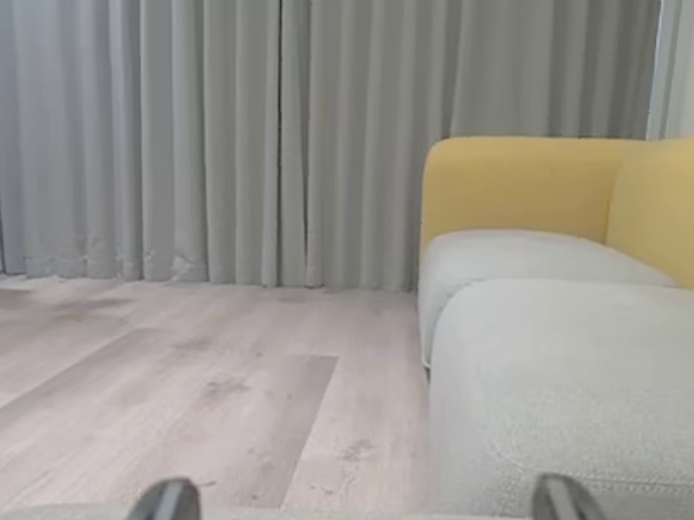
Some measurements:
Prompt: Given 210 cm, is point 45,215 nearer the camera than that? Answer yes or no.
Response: No.

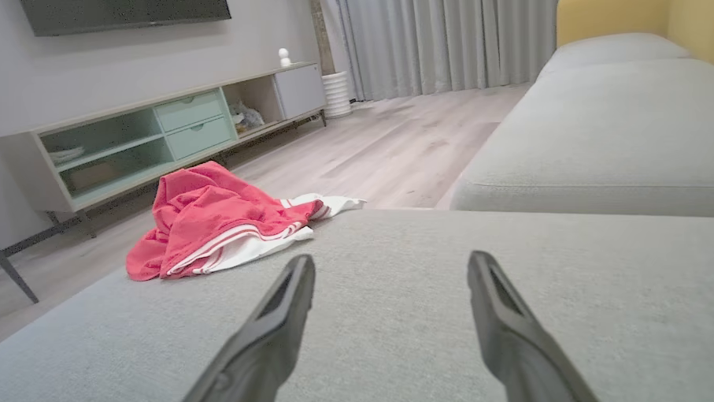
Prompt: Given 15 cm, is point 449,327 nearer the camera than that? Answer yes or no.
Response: No.

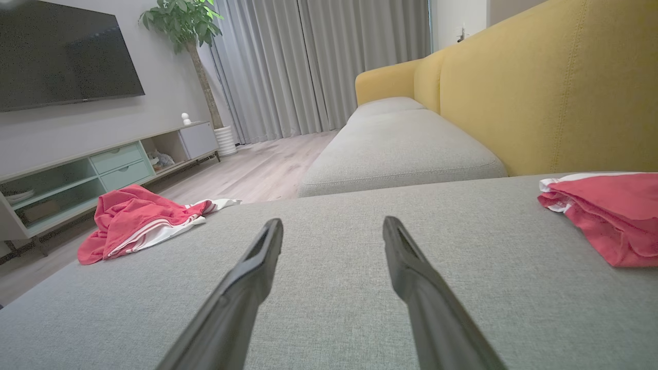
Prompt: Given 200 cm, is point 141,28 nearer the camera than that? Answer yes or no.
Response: No.

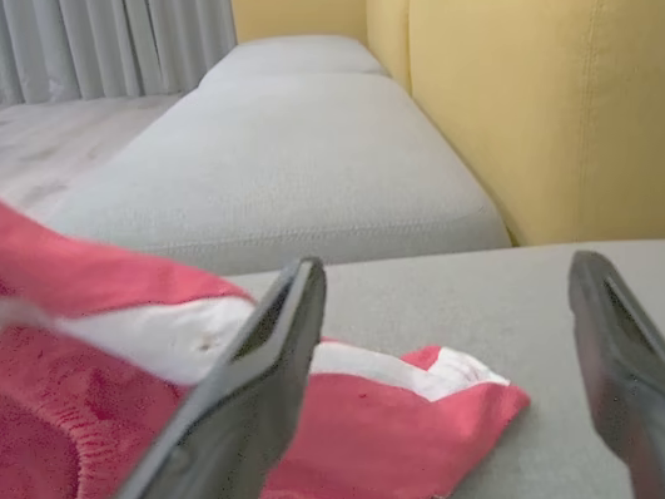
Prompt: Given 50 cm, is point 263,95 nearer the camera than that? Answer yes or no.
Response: No.

